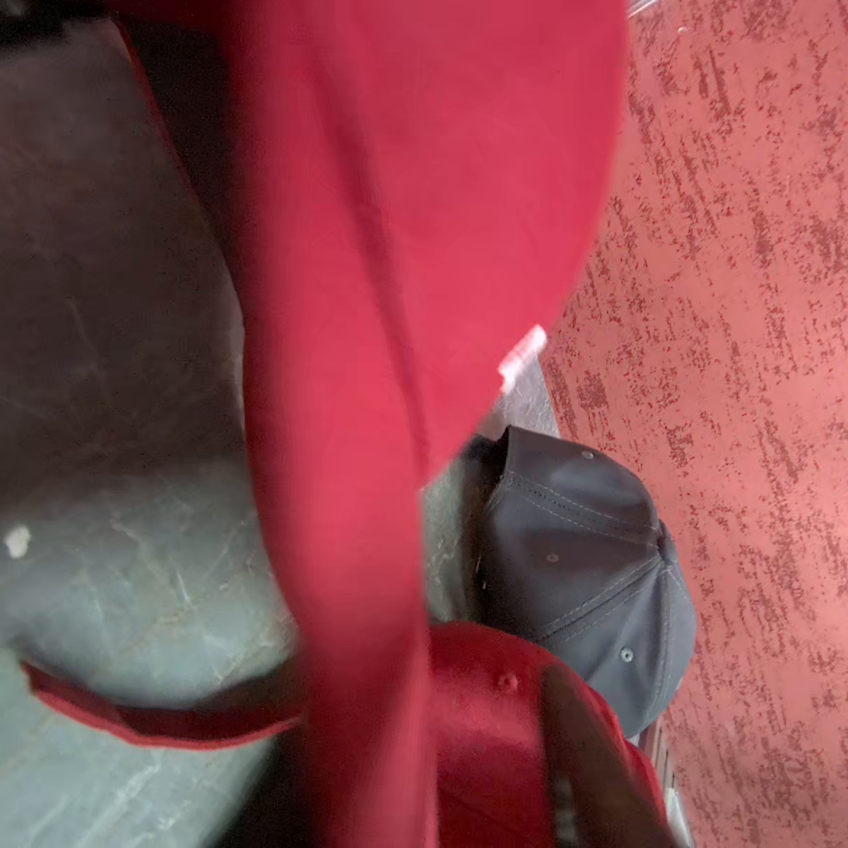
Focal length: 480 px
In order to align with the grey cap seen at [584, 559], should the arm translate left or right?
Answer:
right
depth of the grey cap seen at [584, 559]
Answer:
around 28.1 cm
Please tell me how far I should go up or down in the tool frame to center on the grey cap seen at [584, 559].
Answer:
10.7 cm down
